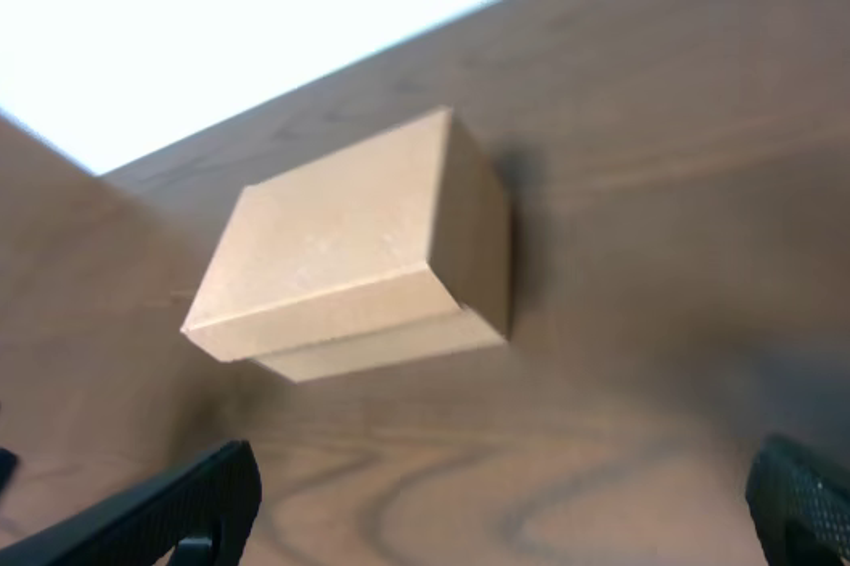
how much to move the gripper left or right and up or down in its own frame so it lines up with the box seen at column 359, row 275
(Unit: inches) 3.1 in left, 1.8 in down.
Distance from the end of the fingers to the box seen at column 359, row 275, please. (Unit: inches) 8.6 in.
